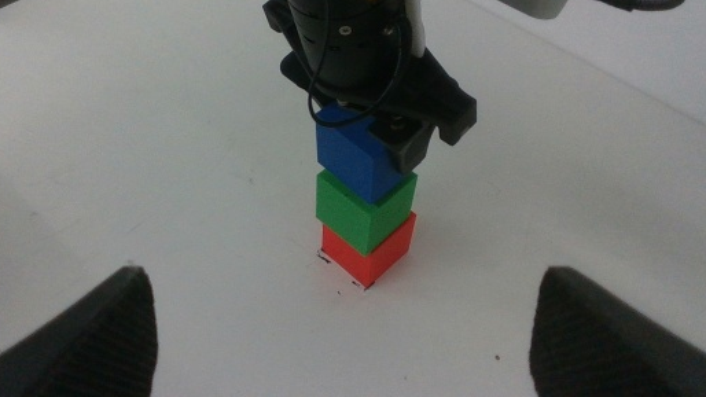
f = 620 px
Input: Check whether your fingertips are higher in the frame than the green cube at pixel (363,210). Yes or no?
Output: No.
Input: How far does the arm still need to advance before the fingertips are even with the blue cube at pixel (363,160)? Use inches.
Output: Something like 9.5 in.
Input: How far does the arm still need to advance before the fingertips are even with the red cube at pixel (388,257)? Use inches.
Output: Something like 12.4 in.
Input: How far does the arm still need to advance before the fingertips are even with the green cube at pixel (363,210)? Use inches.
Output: Something like 10.6 in.
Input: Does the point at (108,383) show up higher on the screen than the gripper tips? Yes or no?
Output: No.
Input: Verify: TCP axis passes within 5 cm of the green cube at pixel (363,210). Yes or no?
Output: no
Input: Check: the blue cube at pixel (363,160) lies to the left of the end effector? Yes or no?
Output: no
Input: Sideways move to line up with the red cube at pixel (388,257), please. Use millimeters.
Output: 52 mm to the right to line up with the red cube at pixel (388,257).
